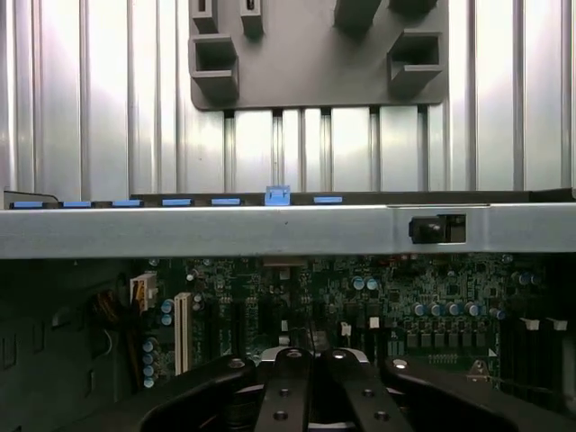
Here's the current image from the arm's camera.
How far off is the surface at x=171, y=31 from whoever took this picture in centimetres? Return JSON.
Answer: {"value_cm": 29.2}
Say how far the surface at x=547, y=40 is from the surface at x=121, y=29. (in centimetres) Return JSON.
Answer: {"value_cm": 35.3}
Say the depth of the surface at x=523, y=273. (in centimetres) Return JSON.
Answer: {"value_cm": 26.7}
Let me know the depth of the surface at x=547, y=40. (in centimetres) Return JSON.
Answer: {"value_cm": 29.0}
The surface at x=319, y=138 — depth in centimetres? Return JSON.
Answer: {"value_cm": 29.2}
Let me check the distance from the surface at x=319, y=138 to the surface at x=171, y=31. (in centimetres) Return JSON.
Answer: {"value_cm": 15.2}
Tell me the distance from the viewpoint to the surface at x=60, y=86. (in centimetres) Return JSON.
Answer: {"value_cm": 29.2}
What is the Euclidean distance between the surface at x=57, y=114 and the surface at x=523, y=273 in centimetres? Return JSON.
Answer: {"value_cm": 39.4}
